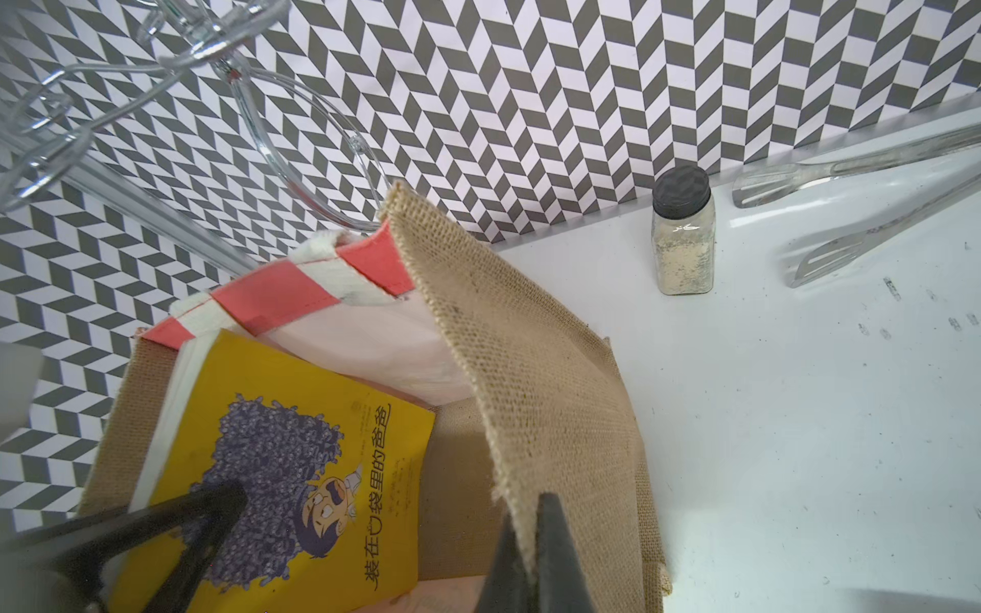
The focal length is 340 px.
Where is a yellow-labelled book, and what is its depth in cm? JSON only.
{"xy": [267, 422], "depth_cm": 20.6}
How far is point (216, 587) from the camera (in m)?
0.17
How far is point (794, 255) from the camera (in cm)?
32.7
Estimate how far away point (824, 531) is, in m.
0.23
